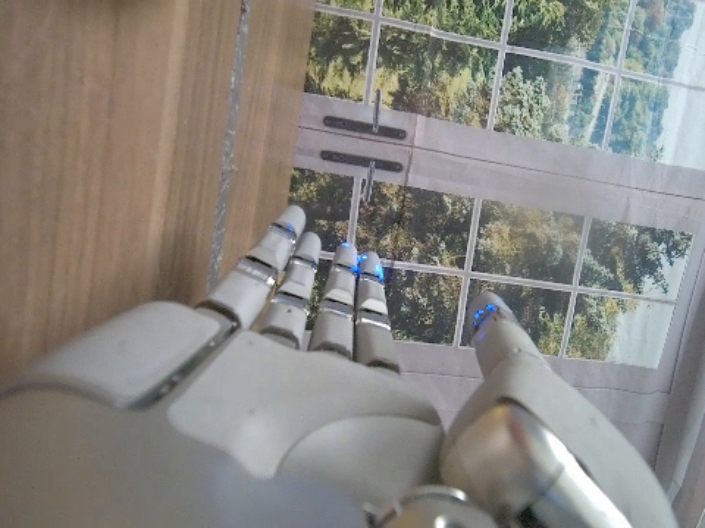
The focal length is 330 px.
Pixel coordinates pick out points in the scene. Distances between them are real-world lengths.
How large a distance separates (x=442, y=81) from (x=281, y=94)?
26.4 centimetres

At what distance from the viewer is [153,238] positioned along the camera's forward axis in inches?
6.71

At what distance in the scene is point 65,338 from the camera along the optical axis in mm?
126

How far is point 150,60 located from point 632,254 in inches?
26.97

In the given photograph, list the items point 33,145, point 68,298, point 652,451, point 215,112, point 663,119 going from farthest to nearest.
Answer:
1. point 652,451
2. point 663,119
3. point 215,112
4. point 68,298
5. point 33,145

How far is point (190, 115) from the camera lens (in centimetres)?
18.8

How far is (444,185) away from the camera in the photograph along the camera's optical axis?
50.9 centimetres

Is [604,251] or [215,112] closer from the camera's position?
[215,112]

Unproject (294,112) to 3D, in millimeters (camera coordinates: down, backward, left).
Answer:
(-185, -449, 74)

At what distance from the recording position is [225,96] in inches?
9.03

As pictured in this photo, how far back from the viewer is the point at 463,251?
520mm

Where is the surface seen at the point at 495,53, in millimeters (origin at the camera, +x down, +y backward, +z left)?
(-297, -495, -221)

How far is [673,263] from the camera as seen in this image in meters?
0.529

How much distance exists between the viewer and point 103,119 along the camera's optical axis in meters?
0.128

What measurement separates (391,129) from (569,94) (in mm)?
289

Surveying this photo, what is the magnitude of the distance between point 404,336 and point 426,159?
0.262 metres

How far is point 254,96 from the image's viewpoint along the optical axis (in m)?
0.287

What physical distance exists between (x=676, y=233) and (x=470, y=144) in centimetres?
39.4

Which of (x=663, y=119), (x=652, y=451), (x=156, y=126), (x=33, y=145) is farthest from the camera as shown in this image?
(x=652, y=451)

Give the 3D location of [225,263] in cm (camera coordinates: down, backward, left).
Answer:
(0.0, -27.8, 10.2)

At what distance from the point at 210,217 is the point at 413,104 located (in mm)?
377

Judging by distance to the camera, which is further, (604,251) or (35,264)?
(604,251)

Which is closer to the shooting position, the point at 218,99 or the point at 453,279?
the point at 218,99
